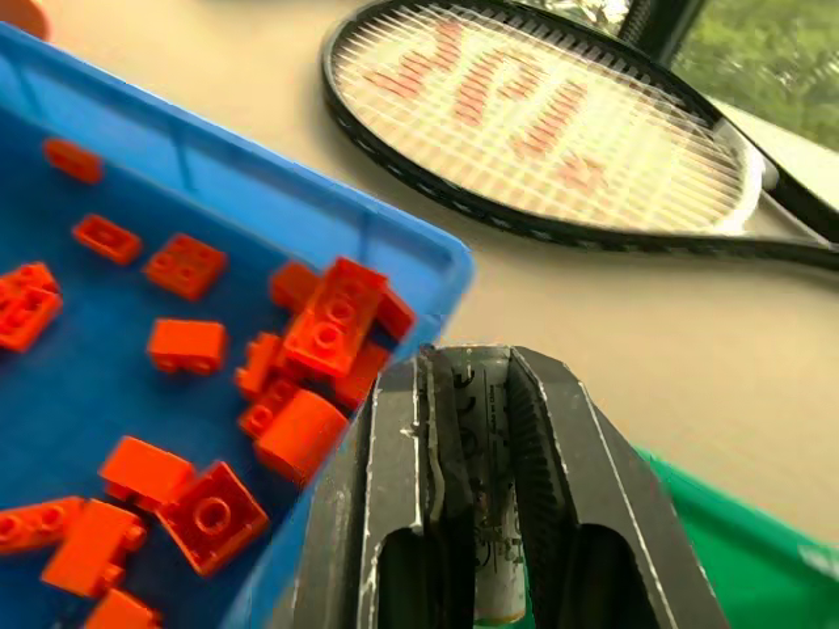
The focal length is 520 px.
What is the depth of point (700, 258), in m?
0.340
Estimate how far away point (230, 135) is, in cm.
25.9
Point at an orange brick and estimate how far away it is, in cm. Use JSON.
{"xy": [140, 471], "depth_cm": 20.7}
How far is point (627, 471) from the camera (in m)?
0.064
